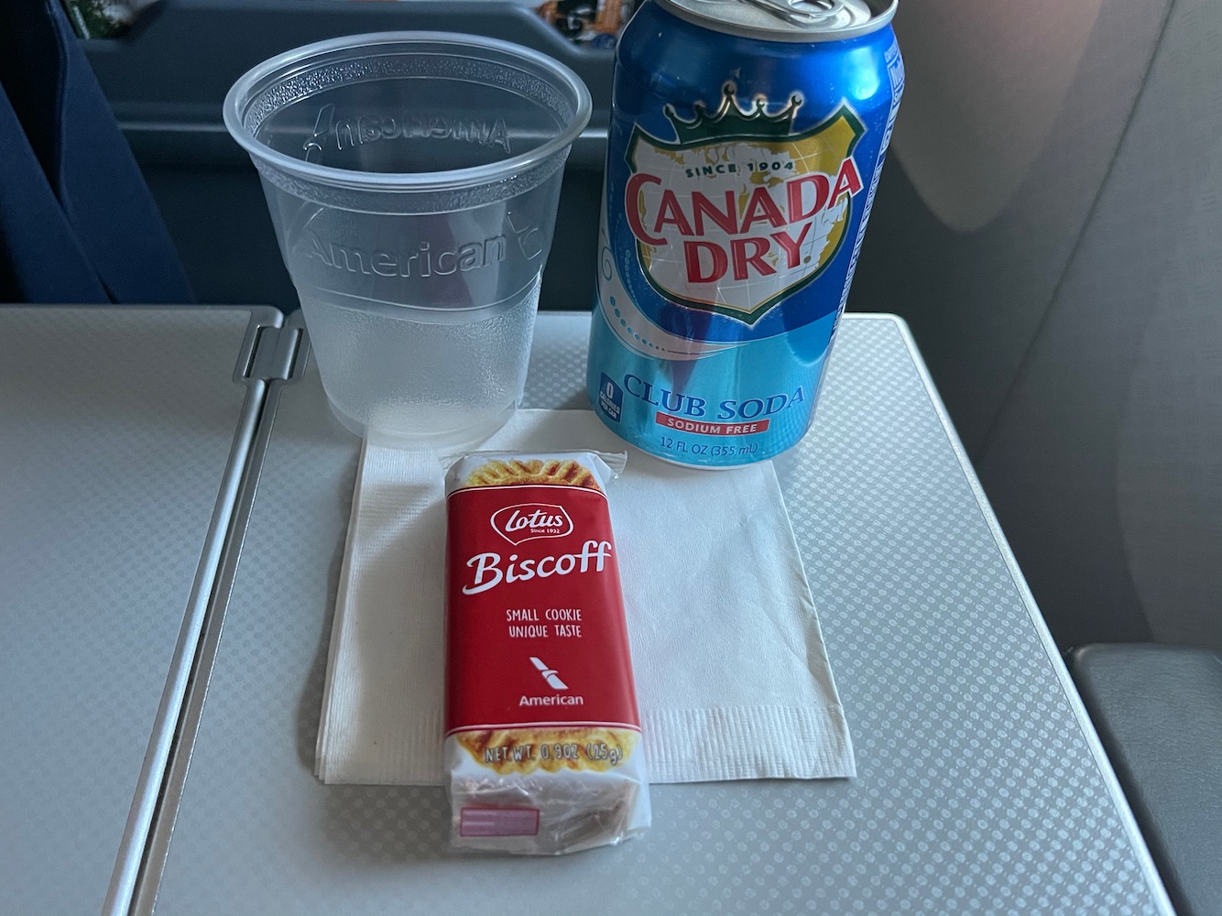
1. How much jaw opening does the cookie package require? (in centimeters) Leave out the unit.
3.9
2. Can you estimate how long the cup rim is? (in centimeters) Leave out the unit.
8.5
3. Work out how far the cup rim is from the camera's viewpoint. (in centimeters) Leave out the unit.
29.1
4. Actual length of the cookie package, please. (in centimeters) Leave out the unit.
8.6
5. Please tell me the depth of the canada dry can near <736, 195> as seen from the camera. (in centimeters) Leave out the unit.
29.0
